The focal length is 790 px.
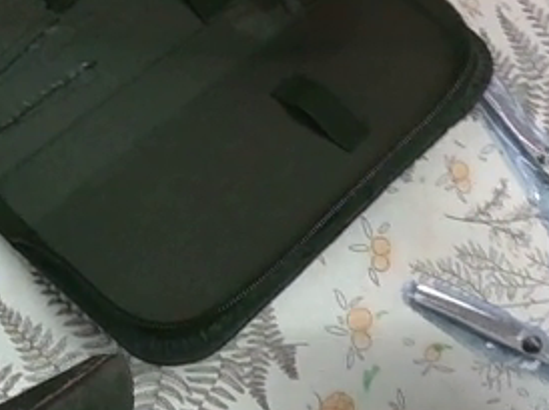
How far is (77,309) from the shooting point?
1.051ft

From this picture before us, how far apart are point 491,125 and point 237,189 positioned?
0.153 m

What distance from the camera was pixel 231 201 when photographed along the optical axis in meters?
0.321

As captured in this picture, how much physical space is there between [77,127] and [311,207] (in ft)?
0.322

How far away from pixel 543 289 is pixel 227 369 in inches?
6.93

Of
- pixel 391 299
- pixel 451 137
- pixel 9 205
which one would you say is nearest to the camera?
pixel 9 205

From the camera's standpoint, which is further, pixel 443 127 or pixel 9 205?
pixel 443 127

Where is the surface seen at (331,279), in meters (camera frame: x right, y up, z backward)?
(0.027, -0.034, -0.360)

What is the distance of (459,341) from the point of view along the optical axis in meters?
0.377

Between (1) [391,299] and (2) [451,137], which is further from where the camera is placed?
(2) [451,137]

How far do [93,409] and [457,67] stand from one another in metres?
0.266

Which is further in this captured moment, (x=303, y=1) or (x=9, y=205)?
(x=303, y=1)

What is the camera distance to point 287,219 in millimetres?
316

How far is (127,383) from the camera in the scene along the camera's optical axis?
0.153 metres

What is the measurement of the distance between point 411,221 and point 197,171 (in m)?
0.112

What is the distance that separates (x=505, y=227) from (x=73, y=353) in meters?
0.220

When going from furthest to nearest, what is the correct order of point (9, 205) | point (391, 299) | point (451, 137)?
point (451, 137)
point (391, 299)
point (9, 205)

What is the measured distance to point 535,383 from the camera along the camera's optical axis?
38.9 cm

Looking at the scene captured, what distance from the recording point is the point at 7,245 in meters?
0.316

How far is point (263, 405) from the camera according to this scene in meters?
0.339

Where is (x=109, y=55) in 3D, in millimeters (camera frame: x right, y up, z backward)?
(-66, 60, -335)

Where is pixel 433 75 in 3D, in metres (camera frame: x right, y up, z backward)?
(0.071, 0.058, -0.352)

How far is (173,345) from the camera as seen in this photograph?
29.0 cm
